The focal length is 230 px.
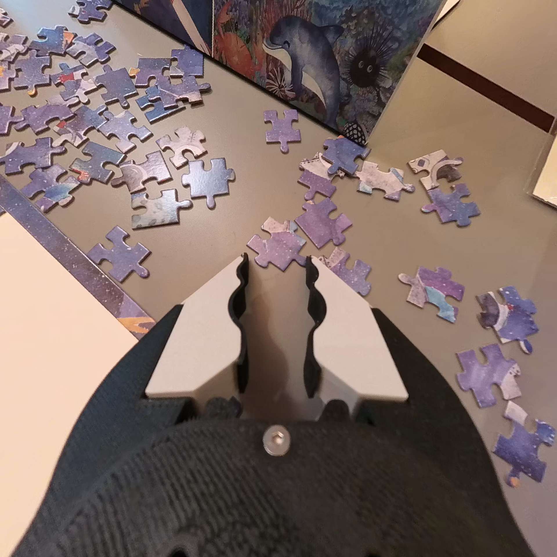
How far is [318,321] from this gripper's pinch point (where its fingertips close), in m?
0.060

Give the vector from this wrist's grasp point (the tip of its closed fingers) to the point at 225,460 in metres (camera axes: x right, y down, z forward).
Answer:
(-0.011, 0.051, -0.106)

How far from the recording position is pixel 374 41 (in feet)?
0.459

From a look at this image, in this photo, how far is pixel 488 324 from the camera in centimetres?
14.8

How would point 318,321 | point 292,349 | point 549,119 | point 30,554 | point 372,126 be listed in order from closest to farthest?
point 30,554
point 318,321
point 292,349
point 372,126
point 549,119

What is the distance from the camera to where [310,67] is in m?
0.166

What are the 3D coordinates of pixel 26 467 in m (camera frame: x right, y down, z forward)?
(-0.131, 0.098, 0.121)

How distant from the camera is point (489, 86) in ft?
0.669

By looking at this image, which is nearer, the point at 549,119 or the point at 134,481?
the point at 134,481

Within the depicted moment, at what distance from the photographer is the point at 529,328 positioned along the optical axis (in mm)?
148

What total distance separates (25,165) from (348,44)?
0.782 feet

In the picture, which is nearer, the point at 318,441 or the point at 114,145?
the point at 318,441

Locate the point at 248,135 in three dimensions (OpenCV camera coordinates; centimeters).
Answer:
(-2.4, -11.2, 18.4)

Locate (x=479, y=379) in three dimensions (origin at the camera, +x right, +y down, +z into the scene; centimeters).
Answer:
(12.0, 6.0, 13.9)

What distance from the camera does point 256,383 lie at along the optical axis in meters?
0.135

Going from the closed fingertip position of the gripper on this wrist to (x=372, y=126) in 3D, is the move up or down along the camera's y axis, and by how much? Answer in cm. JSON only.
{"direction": "up", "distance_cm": 9.5}

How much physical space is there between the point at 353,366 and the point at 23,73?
32.6 cm

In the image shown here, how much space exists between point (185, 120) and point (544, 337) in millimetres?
294

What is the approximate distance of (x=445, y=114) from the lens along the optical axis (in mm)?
194

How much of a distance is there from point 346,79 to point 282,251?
0.411 ft

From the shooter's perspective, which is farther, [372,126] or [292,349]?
[372,126]

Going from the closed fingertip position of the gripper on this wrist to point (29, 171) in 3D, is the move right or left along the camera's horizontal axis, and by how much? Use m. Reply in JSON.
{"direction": "left", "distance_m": 0.180}

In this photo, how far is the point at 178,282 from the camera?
150 mm

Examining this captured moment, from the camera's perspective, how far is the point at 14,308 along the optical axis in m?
0.142

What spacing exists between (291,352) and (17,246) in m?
0.190

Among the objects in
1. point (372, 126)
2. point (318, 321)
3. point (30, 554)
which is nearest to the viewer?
point (30, 554)

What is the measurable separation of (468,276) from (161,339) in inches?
7.31
